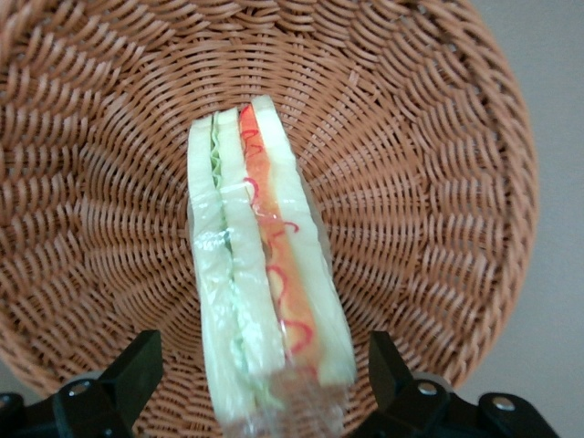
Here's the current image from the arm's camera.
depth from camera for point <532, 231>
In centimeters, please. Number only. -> 17.8
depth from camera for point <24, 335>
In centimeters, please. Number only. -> 19.0
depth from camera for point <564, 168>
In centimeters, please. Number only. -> 22.4
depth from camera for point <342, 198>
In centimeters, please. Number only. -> 21.6
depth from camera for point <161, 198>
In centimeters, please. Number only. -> 21.2
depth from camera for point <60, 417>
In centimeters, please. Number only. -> 9.3
